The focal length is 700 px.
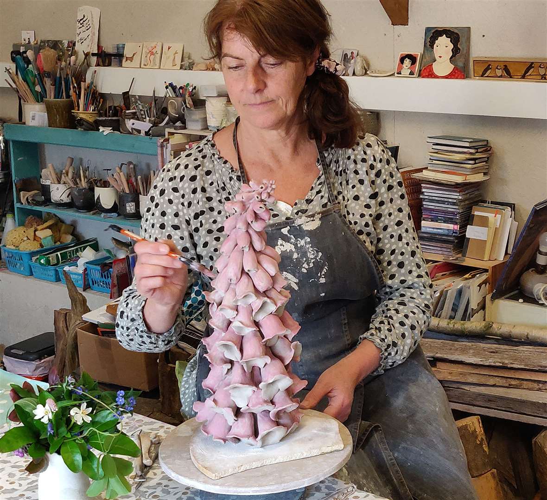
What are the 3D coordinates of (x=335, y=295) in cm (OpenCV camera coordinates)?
(14, 10, 156)

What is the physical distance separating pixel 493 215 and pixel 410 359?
1.08m

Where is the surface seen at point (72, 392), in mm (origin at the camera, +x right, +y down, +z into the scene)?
(-316, 223, 1098)

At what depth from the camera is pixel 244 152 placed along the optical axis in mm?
1613

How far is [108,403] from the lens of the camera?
3.55 feet

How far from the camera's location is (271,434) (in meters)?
1.05

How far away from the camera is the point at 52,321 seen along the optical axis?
12.3ft

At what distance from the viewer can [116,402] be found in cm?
108

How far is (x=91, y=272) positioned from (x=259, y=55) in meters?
2.37

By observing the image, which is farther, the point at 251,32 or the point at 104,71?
the point at 104,71

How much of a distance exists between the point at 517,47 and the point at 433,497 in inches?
68.5

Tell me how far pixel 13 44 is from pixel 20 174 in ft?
2.47

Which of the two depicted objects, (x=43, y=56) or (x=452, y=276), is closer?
(x=452, y=276)

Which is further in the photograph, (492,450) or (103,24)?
(103,24)

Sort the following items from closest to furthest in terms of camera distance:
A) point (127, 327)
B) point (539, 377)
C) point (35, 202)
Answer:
1. point (127, 327)
2. point (539, 377)
3. point (35, 202)

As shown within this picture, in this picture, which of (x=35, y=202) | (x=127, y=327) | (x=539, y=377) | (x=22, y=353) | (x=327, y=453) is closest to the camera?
(x=327, y=453)

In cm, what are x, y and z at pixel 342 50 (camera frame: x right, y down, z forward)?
(28, -81, 285)

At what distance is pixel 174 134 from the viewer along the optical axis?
3.07 metres

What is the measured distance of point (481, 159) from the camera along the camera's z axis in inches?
101

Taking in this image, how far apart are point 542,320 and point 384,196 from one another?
3.58 feet

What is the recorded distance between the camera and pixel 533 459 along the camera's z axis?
2.41m

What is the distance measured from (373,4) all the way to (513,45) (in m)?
0.57

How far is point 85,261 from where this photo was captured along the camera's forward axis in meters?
3.61
